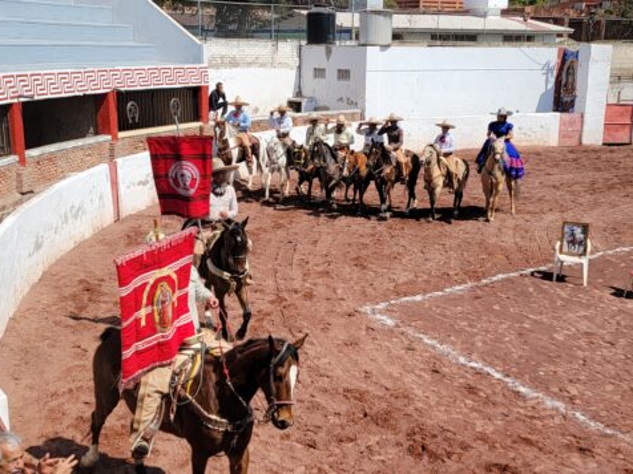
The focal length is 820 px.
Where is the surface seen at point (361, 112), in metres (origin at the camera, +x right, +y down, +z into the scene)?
(1.63, -4.57, 30.00)

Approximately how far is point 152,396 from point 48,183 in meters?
13.3

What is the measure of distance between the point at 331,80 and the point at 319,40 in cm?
171

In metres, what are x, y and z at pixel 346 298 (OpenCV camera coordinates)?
(0.50, 1.02, 13.72)

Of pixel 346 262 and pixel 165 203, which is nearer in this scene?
pixel 165 203

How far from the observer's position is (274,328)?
478 inches

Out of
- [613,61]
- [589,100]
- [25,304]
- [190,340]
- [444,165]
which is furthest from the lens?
[613,61]

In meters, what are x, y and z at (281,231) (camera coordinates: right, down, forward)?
(-0.78, -0.12, 18.32)

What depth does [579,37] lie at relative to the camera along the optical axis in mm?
49050

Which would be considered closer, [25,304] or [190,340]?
[190,340]

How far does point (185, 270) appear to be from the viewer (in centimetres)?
740

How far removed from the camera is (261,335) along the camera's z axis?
1187 cm

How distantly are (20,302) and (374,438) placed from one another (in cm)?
675

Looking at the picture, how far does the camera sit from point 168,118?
24779 millimetres

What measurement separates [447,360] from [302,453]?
10.6 ft

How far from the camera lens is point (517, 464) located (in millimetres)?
8388

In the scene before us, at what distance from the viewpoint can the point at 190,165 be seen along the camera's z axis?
428 inches

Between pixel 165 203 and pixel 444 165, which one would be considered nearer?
pixel 165 203

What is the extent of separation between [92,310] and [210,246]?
290cm

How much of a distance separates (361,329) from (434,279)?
10.1 feet

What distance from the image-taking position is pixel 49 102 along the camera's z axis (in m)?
23.0

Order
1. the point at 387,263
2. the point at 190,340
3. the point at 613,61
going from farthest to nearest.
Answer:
the point at 613,61, the point at 387,263, the point at 190,340

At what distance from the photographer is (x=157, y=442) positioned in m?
8.65
